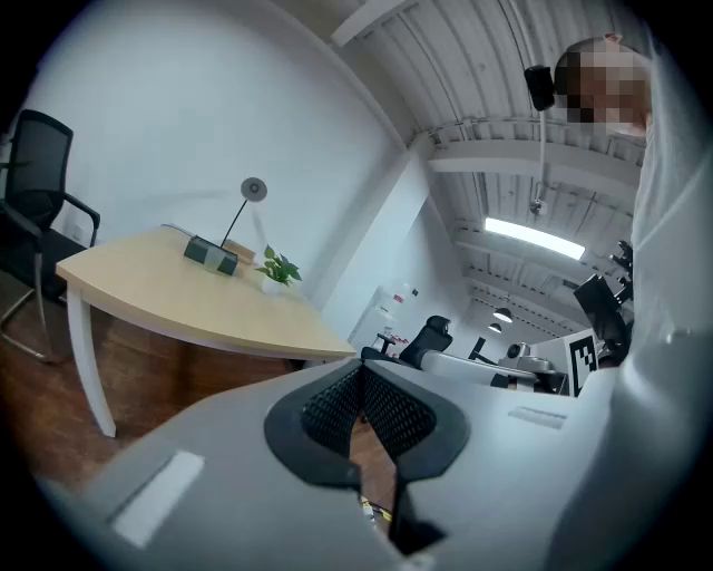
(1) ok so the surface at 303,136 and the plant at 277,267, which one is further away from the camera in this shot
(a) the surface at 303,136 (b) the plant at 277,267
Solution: a
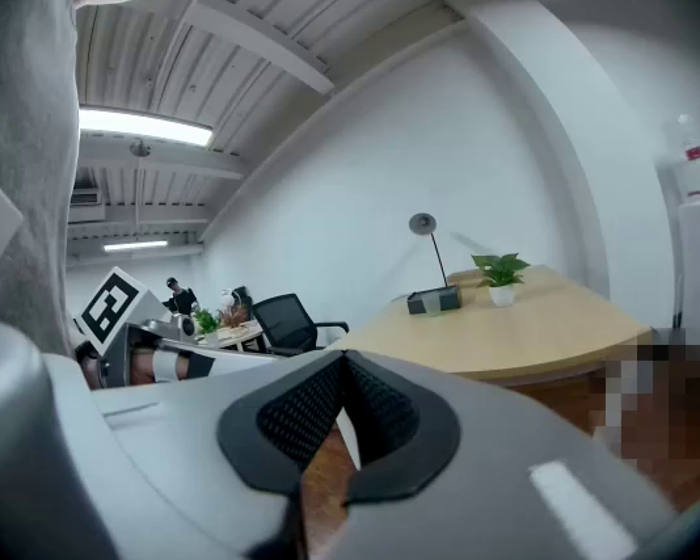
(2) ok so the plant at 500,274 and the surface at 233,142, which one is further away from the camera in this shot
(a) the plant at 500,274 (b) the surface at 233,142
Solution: b
